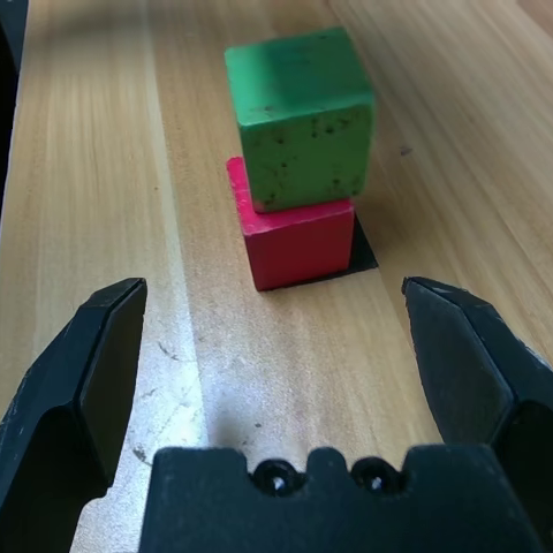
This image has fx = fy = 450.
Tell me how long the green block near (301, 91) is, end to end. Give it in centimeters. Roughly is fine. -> The longest side of the green block near (301, 91) is approximately 5 cm.
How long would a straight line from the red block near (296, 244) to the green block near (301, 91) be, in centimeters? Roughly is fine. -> The green block near (301, 91) lies at a distance from the red block near (296, 244) of about 5 cm.
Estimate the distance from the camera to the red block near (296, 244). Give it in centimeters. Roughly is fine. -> In camera coordinates, the red block near (296, 244) has a depth of 16 cm.
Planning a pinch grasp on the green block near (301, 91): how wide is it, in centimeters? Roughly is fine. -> Measured across, the green block near (301, 91) comes to 4 cm.
